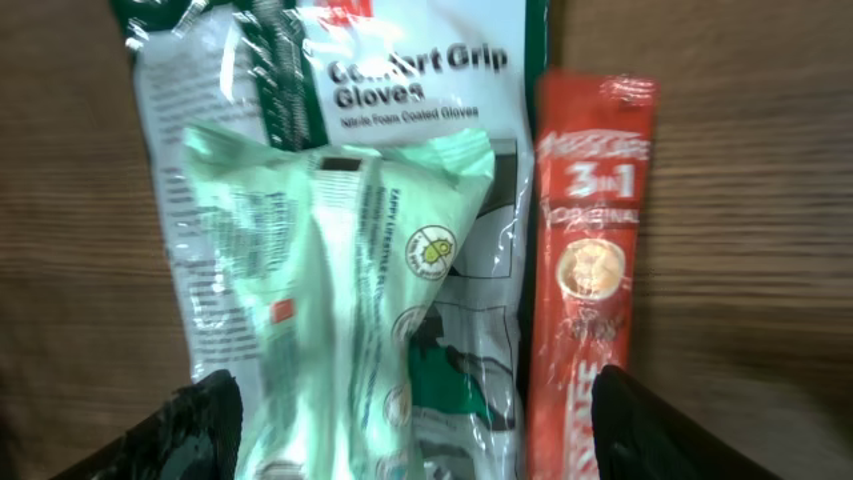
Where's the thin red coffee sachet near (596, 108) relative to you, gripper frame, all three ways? 4.5 centimeters to the right / 5.4 centimeters up / 4.6 centimeters forward
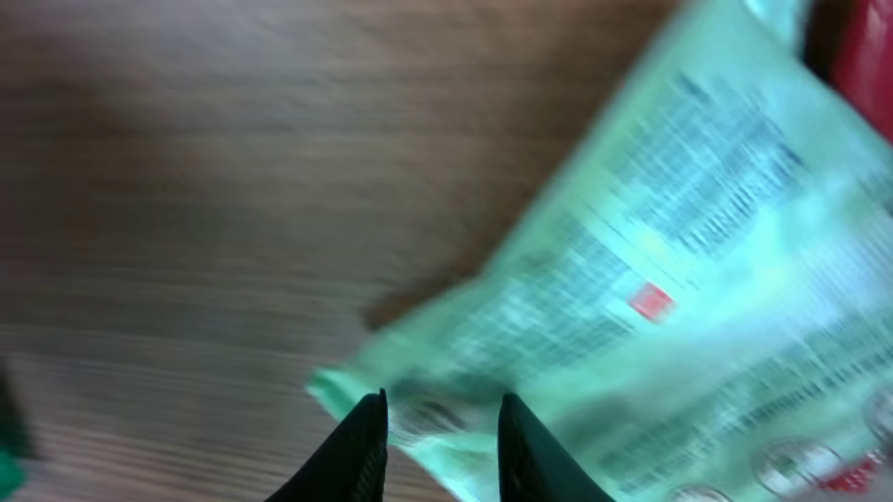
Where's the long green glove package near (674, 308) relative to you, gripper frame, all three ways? 4.5 centimeters to the right / 2.5 centimeters up / 0.3 centimeters forward
